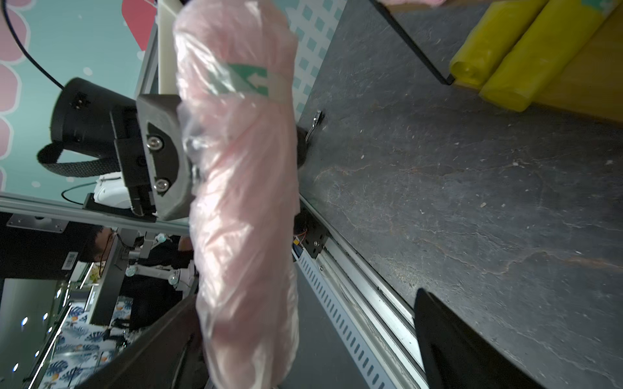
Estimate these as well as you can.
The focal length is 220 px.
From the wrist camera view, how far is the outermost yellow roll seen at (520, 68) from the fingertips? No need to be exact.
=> about 32 cm
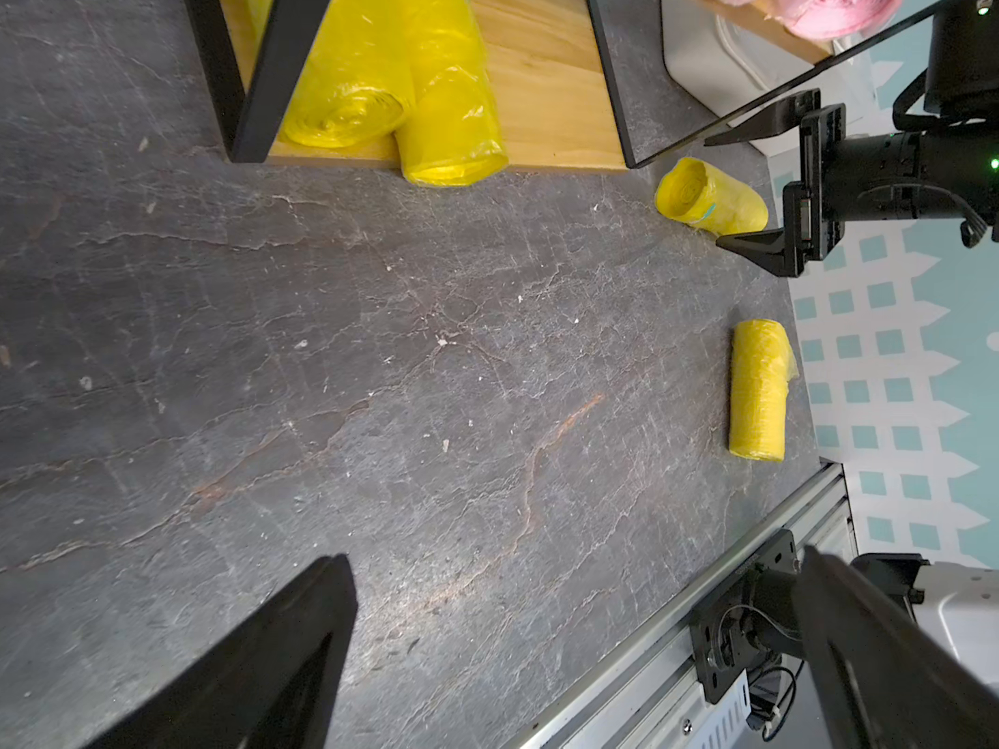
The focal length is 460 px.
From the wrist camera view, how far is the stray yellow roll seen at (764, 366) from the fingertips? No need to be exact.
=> about 39 cm
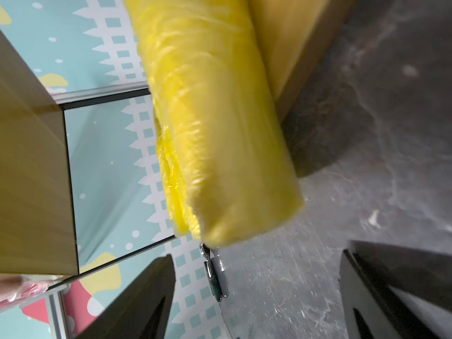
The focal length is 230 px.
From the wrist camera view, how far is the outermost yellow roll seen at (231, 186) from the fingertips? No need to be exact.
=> about 4 cm
